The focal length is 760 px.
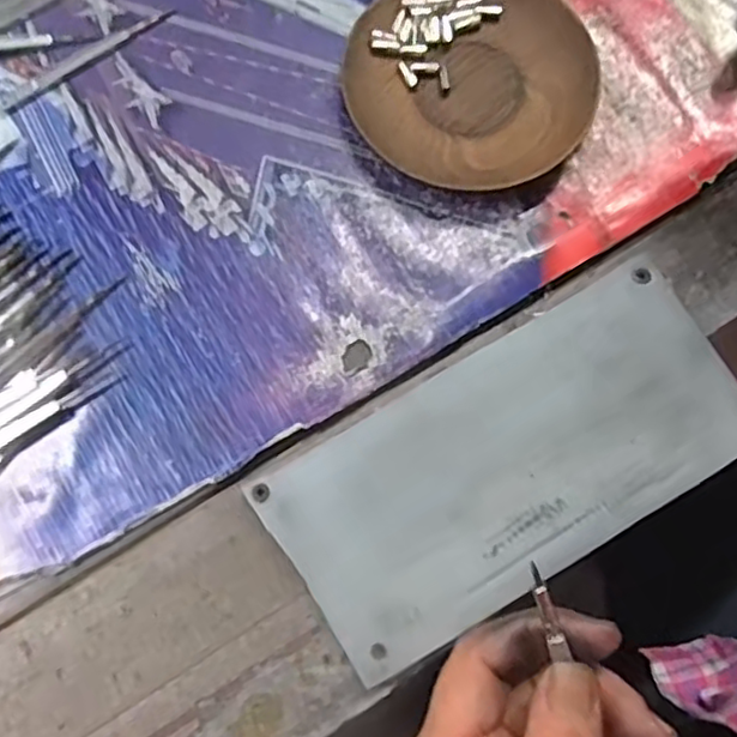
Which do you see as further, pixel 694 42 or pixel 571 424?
pixel 694 42

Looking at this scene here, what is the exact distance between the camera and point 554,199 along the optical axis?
350mm

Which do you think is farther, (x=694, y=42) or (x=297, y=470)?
(x=694, y=42)

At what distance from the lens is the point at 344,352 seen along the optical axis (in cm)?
33.1

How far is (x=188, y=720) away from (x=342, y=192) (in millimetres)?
233

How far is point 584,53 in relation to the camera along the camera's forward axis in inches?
13.82

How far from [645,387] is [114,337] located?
0.231 metres

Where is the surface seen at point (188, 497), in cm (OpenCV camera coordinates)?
(-7.4, 5.4, 31.5)

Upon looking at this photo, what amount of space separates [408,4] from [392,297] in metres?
0.144

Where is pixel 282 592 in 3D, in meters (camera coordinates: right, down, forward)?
(-0.035, 0.091, 0.308)

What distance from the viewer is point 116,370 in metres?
0.330

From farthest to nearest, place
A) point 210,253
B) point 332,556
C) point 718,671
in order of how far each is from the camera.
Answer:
point 718,671
point 210,253
point 332,556

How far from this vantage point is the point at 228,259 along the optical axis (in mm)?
343

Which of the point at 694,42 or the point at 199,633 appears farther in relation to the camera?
the point at 694,42

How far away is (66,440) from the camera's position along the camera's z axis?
322 millimetres

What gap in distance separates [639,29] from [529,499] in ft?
0.782

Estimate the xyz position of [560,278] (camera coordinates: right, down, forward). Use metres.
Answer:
(0.087, -0.041, 0.340)

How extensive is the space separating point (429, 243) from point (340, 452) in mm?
104

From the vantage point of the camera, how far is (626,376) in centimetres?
32.3

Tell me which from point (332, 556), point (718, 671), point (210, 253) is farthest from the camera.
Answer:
point (718, 671)

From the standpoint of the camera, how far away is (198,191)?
1.151 feet

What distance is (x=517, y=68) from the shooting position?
0.359 meters

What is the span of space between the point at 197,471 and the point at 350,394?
0.235 ft
